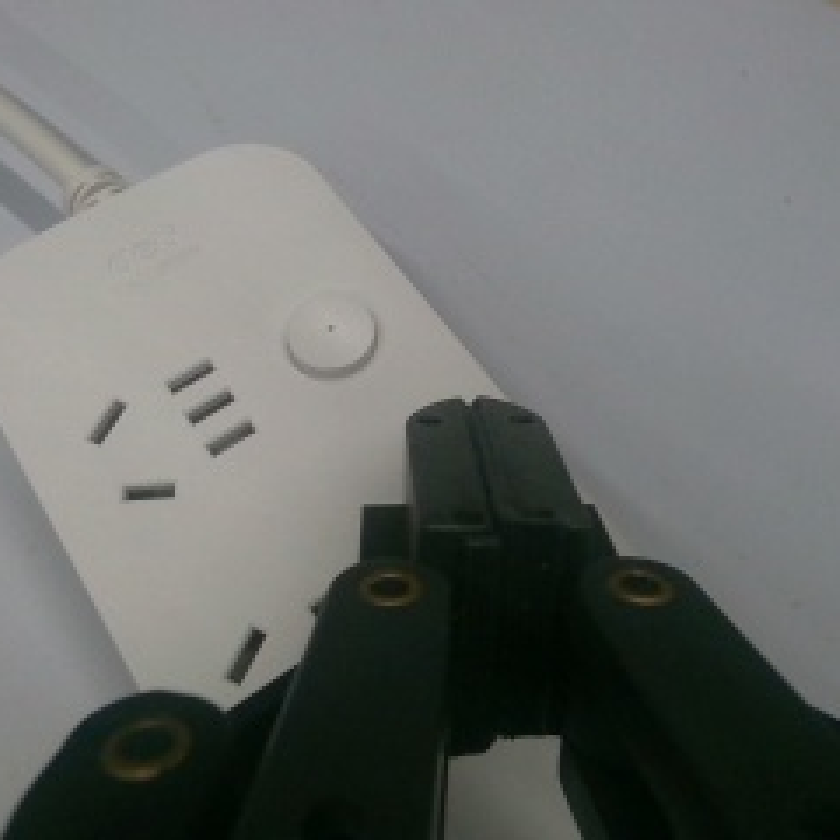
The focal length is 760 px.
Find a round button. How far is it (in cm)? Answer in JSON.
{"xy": [330, 330], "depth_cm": 12.1}
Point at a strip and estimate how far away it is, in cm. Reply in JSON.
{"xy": [173, 421], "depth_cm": 11.6}
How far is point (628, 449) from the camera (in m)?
0.148
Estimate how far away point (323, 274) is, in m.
0.127
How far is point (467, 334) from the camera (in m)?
0.158
